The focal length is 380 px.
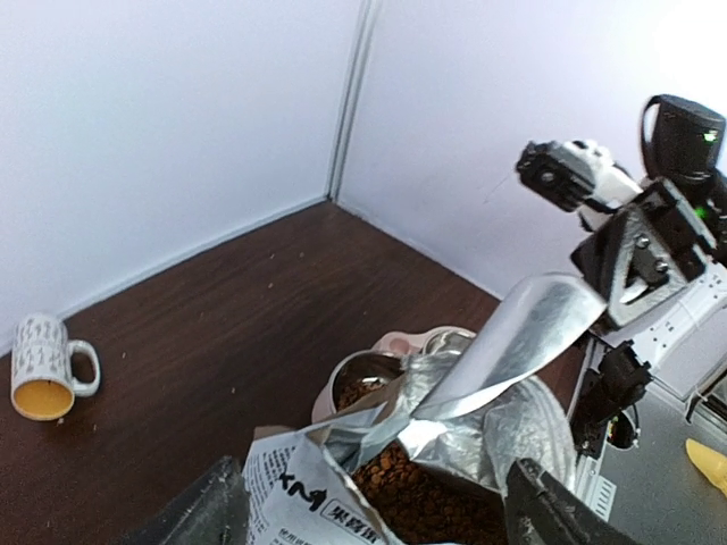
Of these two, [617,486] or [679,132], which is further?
[617,486]

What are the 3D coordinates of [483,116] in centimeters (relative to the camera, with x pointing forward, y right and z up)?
(69.3, 21.9, 33.5)

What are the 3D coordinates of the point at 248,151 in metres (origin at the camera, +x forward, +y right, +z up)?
(0.697, -0.248, 0.262)

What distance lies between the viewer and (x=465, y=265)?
85.3cm

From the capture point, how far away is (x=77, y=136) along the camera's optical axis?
15.82 inches

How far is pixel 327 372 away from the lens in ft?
1.78

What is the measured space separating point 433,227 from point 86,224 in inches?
27.76

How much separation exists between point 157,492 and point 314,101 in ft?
2.54

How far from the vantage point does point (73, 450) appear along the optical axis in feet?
1.12

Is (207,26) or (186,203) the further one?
(186,203)

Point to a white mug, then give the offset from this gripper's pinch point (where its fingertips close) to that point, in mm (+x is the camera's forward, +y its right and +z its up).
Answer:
[46,366], offset (242, -395, -46)

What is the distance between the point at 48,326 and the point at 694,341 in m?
1.11

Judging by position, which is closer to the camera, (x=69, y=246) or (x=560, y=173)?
(x=560, y=173)

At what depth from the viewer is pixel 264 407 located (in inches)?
18.70

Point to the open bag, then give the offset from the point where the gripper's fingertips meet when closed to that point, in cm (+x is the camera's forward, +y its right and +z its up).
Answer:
(423, 497), offset (17.3, 3.8, -11.5)

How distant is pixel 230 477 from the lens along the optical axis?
0.08 m

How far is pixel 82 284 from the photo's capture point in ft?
1.69

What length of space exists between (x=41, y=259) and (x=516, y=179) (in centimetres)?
85.4

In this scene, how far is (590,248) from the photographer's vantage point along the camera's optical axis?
0.23 metres
